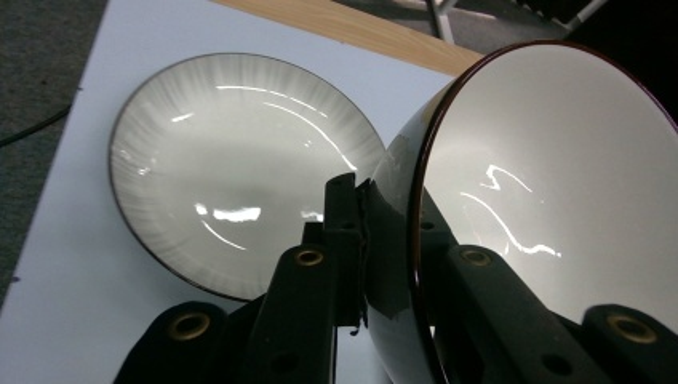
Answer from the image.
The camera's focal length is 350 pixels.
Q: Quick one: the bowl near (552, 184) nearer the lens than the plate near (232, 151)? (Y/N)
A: Y
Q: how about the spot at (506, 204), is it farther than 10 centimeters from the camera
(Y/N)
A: Y
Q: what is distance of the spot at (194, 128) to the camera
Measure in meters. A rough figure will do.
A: 0.24
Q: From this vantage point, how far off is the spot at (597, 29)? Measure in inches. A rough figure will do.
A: 48
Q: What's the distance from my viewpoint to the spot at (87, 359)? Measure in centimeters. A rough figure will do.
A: 17
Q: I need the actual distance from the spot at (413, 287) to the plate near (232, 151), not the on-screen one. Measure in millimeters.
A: 199
